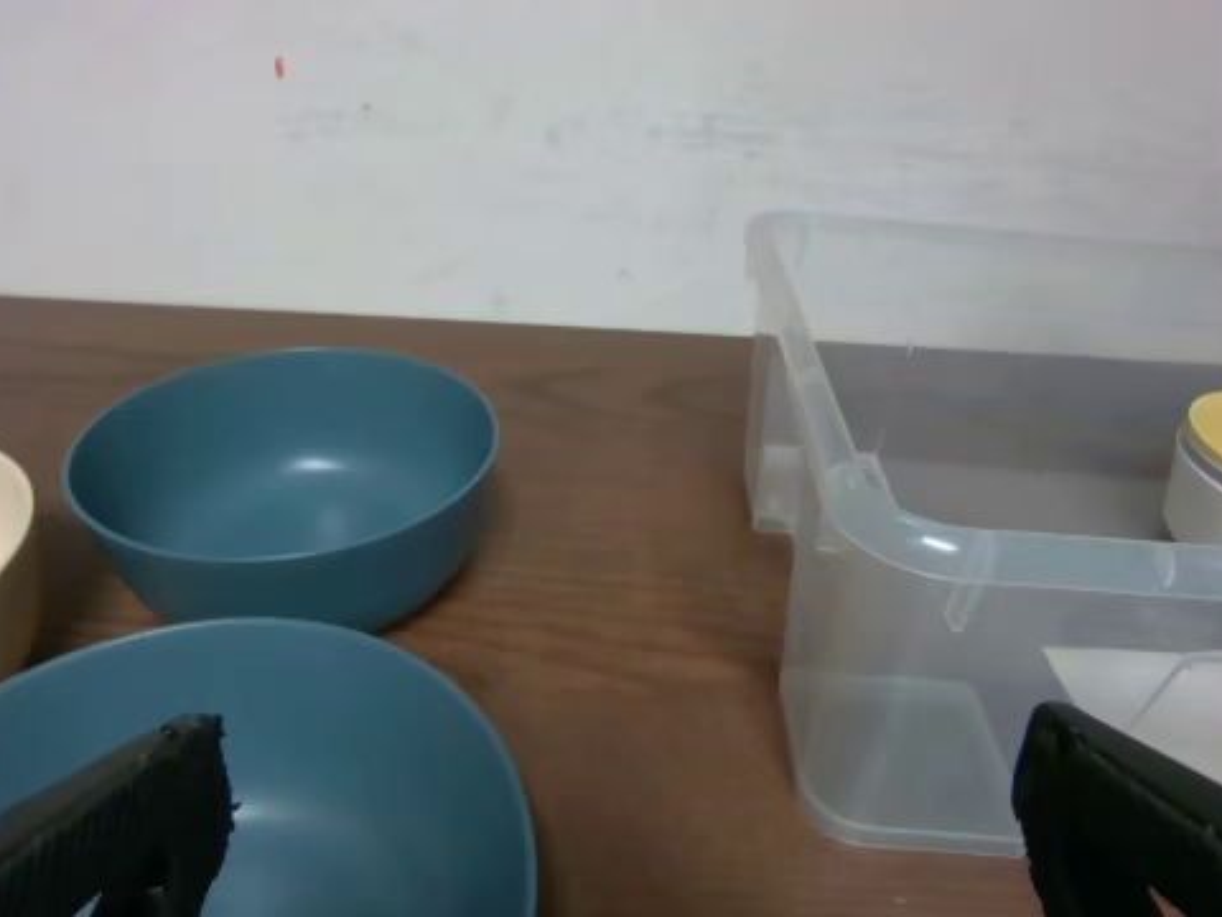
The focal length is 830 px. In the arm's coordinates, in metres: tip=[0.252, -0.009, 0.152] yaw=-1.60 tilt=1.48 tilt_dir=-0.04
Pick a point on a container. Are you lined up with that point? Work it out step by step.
Container: pixel (989, 360)
Spot straight below the gripper: below the picture
Error right in the picture ≈ 0.211 m
Error up in the picture ≈ 0.339 m
Picture right, in the arm's axes = (cos(yaw), sin(yaw)) = (cos(-1.60), sin(-1.60)) = (-0.029, -1.000)
Picture up, in the arm's axes = (-sin(yaw), cos(yaw)) = (1.000, -0.029)
Move = error right * picture right + error up * picture up = 0.211 * (-0.029, -1.000) + 0.339 * (1.000, -0.029) = (0.333, -0.221) m
New position = tip + move = (0.252, -0.009) + (0.333, -0.221) = (0.585, -0.230) m
Distance to move = sqrt(0.333^2 + (-0.221)^2) = 0.400 m
Lined up (within 0.02 m)? 0.400 >= 0.02, so no
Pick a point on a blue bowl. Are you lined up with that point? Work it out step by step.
Blue bowl: pixel (276, 480)
Spot straight below the gripper: below the picture
Error right in the picture ≈ -0.148 m
Error up in the picture ≈ 0.273 m
Picture right, in the arm's axes = (cos(yaw), sin(yaw)) = (cos(-1.60), sin(-1.60)) = (-0.029, -1.000)
Picture up, in the arm's axes = (-sin(yaw), cos(yaw)) = (1.000, -0.029)
Move = error right * picture right + error up * picture up = -0.148 * (-0.029, -1.000) + 0.273 * (1.000, -0.029) = (0.277, 0.140) m
New position = tip + move = (0.252, -0.009) + (0.277, 0.140) = (0.529, 0.131) m
Distance to move = sqrt(0.277^2 + 0.140^2) = 0.310 m
Lined up (within 0.02 m)? 0.310 >= 0.02, so no
